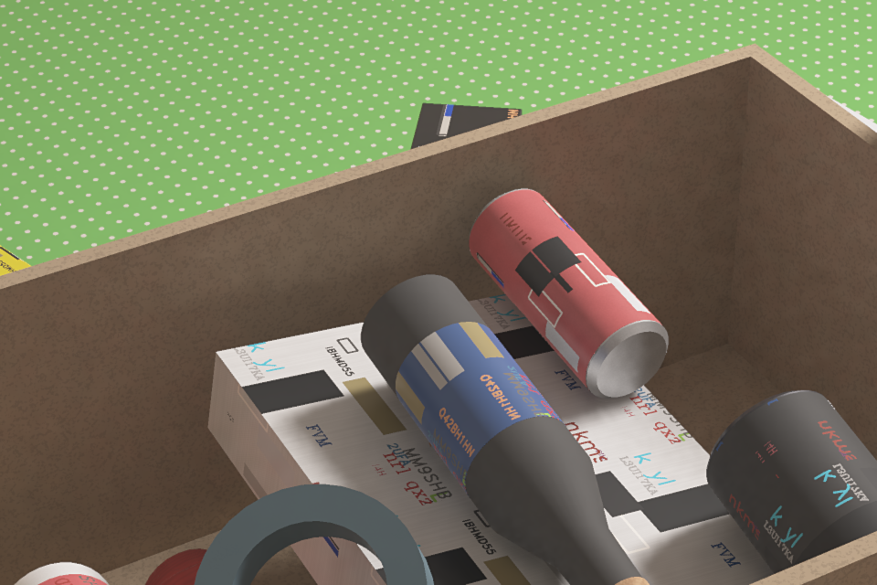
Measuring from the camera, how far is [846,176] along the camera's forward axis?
52.83 inches

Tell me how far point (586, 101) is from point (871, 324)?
214 mm

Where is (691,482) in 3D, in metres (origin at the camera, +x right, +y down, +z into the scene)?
(0.133, 0.100, 1.217)

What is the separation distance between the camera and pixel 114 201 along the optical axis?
3368mm

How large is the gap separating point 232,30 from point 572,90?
58.1cm

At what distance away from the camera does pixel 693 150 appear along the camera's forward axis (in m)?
1.410

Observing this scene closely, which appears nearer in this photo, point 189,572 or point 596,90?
point 189,572

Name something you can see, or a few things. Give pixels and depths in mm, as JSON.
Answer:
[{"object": "can", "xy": [568, 293], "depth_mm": 1259}]

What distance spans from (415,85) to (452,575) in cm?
254.2

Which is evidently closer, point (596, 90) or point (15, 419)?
point (15, 419)

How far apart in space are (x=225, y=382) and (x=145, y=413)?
7.4 centimetres

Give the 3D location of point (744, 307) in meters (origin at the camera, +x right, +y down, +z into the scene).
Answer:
(0.197, 0.010, 1.487)

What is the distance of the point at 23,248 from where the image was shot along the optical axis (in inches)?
128.85

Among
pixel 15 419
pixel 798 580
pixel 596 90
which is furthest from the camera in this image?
pixel 596 90

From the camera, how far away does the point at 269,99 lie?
3597 millimetres

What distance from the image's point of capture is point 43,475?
1.285 m

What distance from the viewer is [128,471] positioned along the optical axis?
131.5cm

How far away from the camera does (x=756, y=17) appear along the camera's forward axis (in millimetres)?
3793
